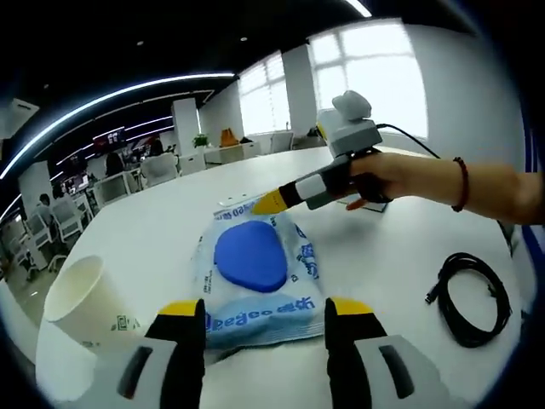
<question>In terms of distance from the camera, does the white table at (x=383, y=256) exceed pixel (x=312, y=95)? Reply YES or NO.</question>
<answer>NO</answer>
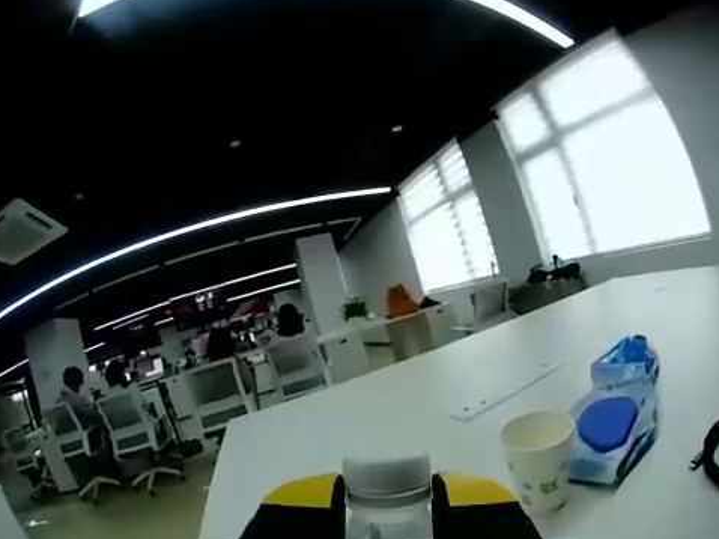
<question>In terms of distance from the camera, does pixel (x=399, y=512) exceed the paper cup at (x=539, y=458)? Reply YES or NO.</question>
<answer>NO</answer>
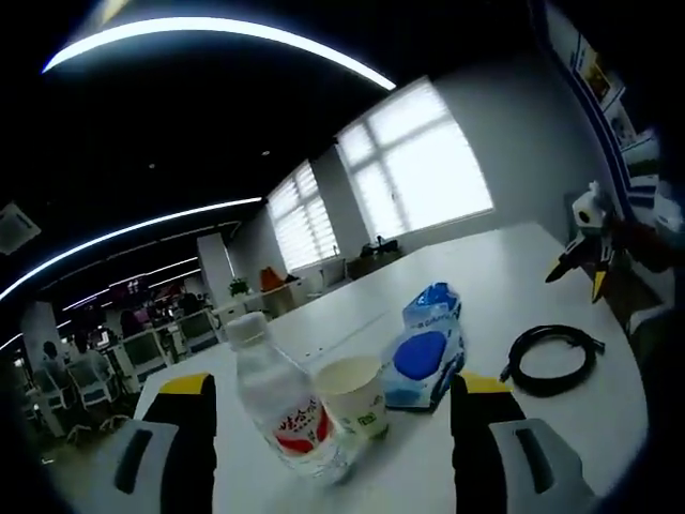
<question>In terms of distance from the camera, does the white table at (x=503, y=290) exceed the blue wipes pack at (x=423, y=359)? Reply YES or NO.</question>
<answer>YES</answer>
